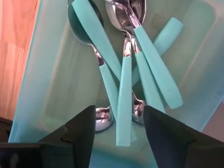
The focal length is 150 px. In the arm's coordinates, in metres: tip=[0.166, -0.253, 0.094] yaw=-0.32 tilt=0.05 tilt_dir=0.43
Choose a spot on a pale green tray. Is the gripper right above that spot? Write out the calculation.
Pale green tray: at (44, 74)
Spot straight below the gripper: (112, 79)
Gap right in the picture ~ -0.092 m
Gap up in the picture ~ 0.003 m
Picture right, in the arm's axes = (cos(yaw), sin(yaw)) = (cos(-0.32), sin(-0.32)) = (0.949, -0.315)
Picture up, in the arm's axes = (-sin(yaw), cos(yaw)) = (0.315, 0.949)
Move = gap right * picture right + gap up * picture up = -0.092 * (0.949, -0.315) + 0.003 * (0.315, 0.949) = (-0.086, 0.032) m
New position = tip + move = (0.166, -0.253) + (-0.086, 0.032) = (0.080, -0.221) m
Length of the move = sqrt((-0.086)**2 + 0.032**2) = 0.092 m
Lined up (within 0.02 m)? 0.092 >= 0.02, so no
